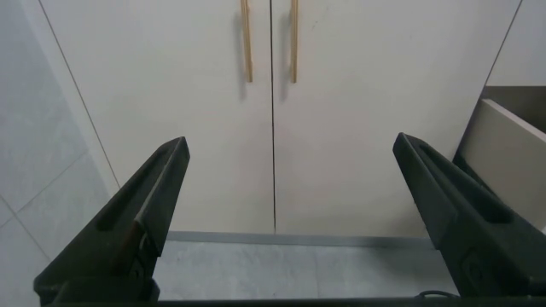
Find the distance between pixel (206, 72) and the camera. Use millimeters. Around 547 mm.
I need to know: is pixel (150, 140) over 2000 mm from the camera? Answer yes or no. No
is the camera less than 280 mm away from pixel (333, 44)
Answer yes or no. No
